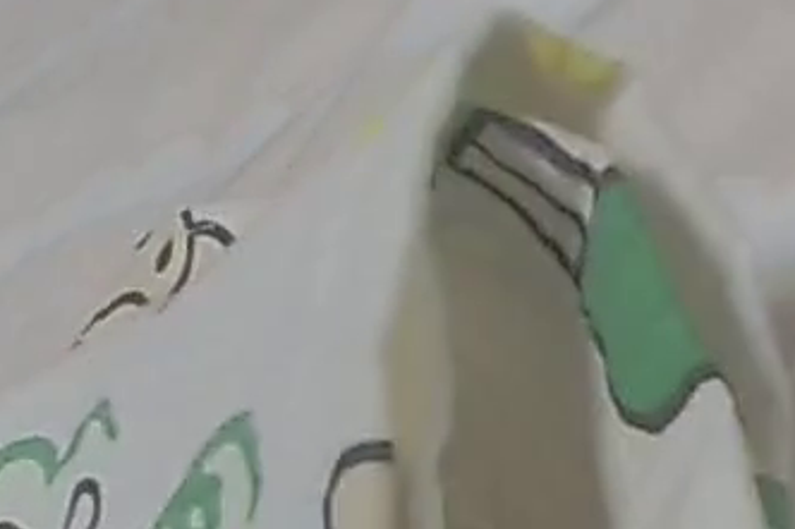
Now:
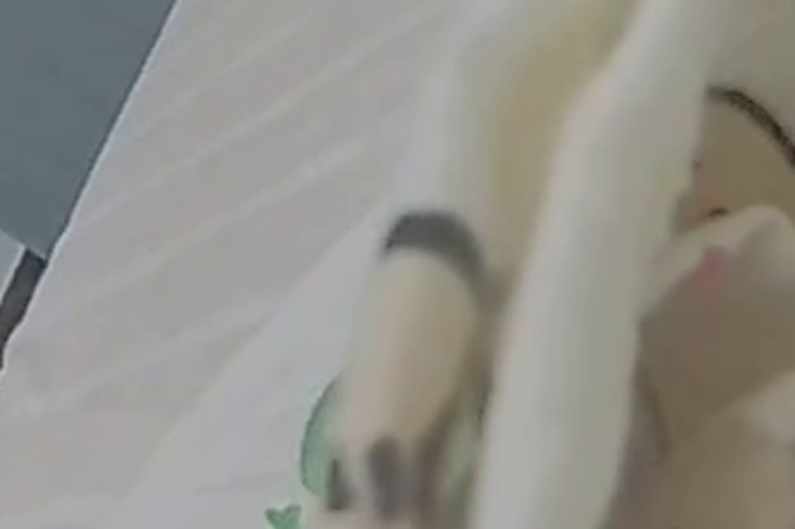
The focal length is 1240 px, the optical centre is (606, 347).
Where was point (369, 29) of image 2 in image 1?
out of view
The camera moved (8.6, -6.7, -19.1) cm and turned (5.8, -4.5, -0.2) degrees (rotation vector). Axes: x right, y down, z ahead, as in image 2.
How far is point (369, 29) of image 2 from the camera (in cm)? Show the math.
Same point in image 1: out of view, so can't triangulate
Depth by eye ≈ 60.6 cm
